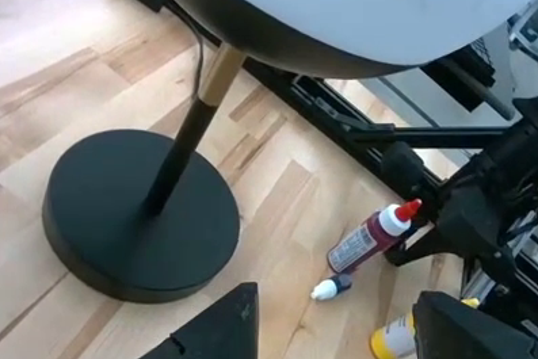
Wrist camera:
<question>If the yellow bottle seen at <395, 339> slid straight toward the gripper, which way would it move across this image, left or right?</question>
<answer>left</answer>
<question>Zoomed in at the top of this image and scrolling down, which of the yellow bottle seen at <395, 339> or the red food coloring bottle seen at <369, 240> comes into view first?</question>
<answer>the red food coloring bottle</answer>
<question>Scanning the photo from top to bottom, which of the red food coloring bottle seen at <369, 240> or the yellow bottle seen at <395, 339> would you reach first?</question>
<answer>the red food coloring bottle</answer>
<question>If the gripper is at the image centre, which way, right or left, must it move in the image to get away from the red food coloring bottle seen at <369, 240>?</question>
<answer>left</answer>
